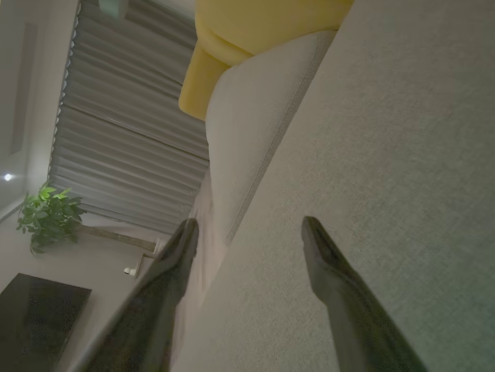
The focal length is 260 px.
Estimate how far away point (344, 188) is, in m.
0.204
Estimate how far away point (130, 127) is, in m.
3.463
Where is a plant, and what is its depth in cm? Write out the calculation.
Position in the image: (48, 216)
Opposite edges: (41, 253), (57, 190)
Size in the image = sqrt((57 - 41)**2 + (253 - 190)**2) = 65 px
Actual size ~ 76.9 cm
Distance from the camera = focal length * actual size / size in the image = 260 * 76.9 / 65 = 307.6 cm
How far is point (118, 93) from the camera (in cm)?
326.3
